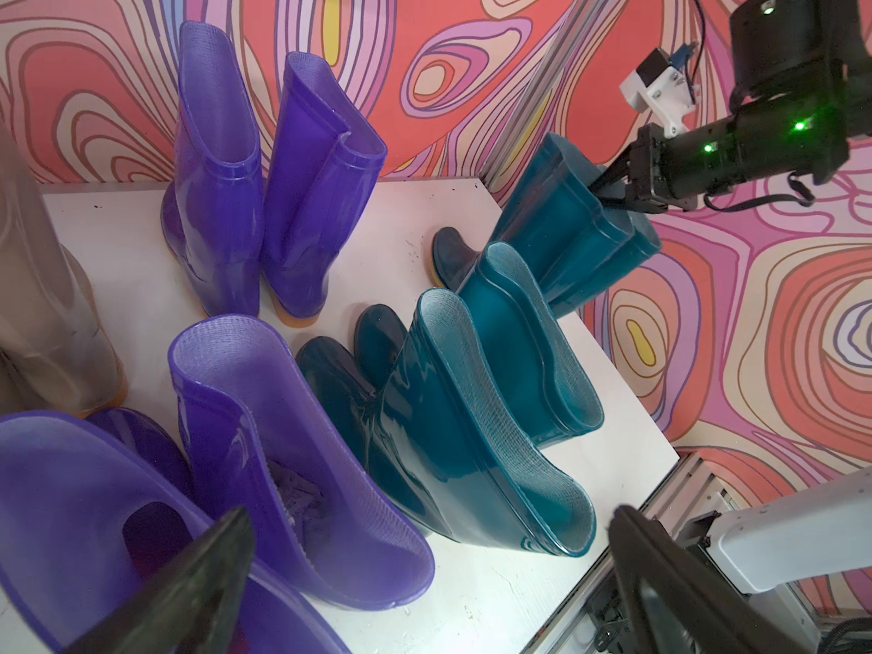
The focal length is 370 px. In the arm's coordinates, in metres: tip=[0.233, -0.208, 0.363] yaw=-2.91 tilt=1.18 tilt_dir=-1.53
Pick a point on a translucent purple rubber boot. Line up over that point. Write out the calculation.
Translucent purple rubber boot: at (328, 148)
Going straight down, the gripper lands at: (278, 602)
Gap right in the image ≈ -0.058 m (measured in the arm's xy plane; from this camera angle, the point appears right of the landing spot)
Gap up in the image ≈ 0.303 m
Image right, in the arm's axes = (cos(yaw), sin(yaw)) = (cos(-2.91), sin(-2.91)) = (-0.973, -0.230)
Image up, in the arm's axes = (-sin(yaw), cos(yaw)) = (0.230, -0.973)
Move = gap right × image right + gap up × image up = -0.058 × (-0.973, -0.230) + 0.303 × (0.230, -0.973) = (0.126, -0.281) m
New position = tip + move = (0.233, -0.208) + (0.126, -0.281) = (0.359, -0.489) m
Length of the move = √(0.126² + (-0.281)²) = 0.308 m
Lined up to begin with (within 0.02 m)? 0.308 ≥ 0.02, so no
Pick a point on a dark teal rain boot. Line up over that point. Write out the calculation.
Dark teal rain boot: at (430, 430)
Going straight down, the gripper lands at: (278, 602)
Gap right in the image ≈ 0.054 m
Gap up in the image ≈ 0.079 m
Image right, in the arm's axes = (cos(yaw), sin(yaw)) = (cos(-2.91), sin(-2.91)) = (-0.973, -0.230)
Image up, in the arm's axes = (-sin(yaw), cos(yaw)) = (0.230, -0.973)
Move = gap right × image right + gap up × image up = 0.054 × (-0.973, -0.230) + 0.079 × (0.230, -0.973) = (-0.034, -0.089) m
New position = tip + move = (0.233, -0.208) + (-0.034, -0.089) = (0.199, -0.297) m
Length of the move = √((-0.034)² + (-0.089)²) = 0.095 m
Lined up to begin with (within 0.02 m)? 0.095 ≥ 0.02, so no
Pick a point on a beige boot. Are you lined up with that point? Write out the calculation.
Beige boot: at (63, 357)
Going straight down, the gripper lands at: (278, 602)
Gap right in the image ≈ -0.197 m
Gap up in the image ≈ 0.129 m
Image right, in the arm's axes = (cos(yaw), sin(yaw)) = (cos(-2.91), sin(-2.91)) = (-0.973, -0.230)
Image up, in the arm's axes = (-sin(yaw), cos(yaw)) = (0.230, -0.973)
Move = gap right × image right + gap up × image up = -0.197 × (-0.973, -0.230) + 0.129 × (0.230, -0.973) = (0.221, -0.080) m
New position = tip + move = (0.233, -0.208) + (0.221, -0.080) = (0.454, -0.288) m
Length of the move = √(0.221² + (-0.080)²) = 0.235 m
Lined up (within 0.02 m)? 0.235 ≥ 0.02, so no
